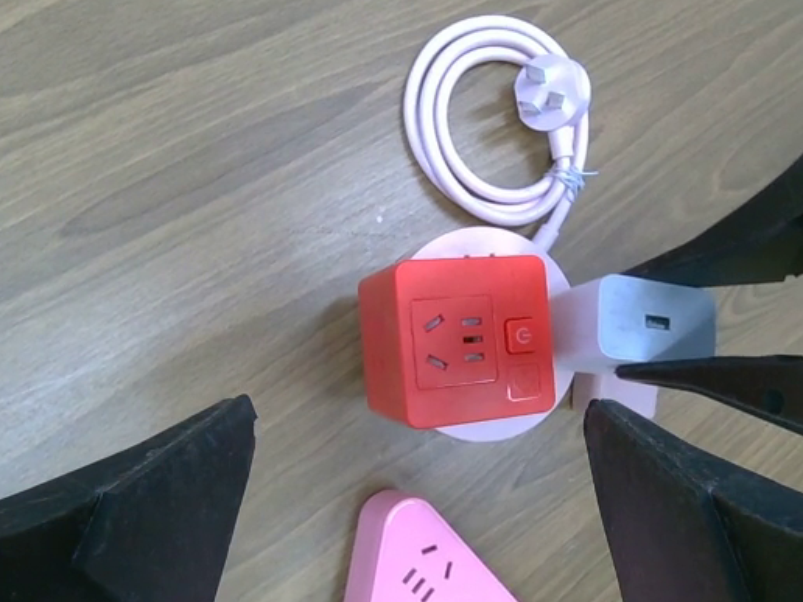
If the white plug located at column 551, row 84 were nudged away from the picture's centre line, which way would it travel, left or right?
right

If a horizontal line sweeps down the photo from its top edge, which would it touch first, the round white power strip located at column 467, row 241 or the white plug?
the white plug

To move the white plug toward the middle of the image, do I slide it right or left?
left

